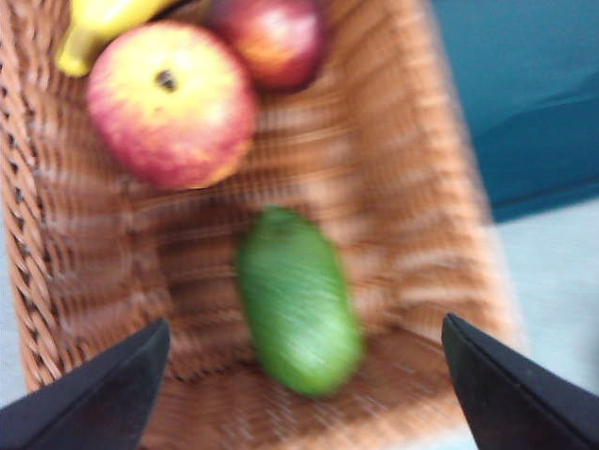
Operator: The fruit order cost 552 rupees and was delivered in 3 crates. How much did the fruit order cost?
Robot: The fruit order cost 552 rupees.
Operator: Guess how far the avocado at pixel (298, 300) is from the lens. Report lengths in centimeters. Roughly is fine.
Robot: 18 cm
Operator: I need to know: is the wicker basket at pixel (396, 186) over 40 cm from the camera?
Robot: Nope
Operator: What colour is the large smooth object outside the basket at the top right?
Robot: Dark teal blue
Operator: What depth would a depth sensor at the camera report for the banana at pixel (96, 26) in centimeters? Roughly is fine.
Robot: 20 cm
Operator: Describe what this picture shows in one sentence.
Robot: A woven basket holding several pieces of fruit is seen from above, with two dark gripper fingers at the bottom corners.
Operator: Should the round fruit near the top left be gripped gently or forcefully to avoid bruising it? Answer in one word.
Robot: Gently
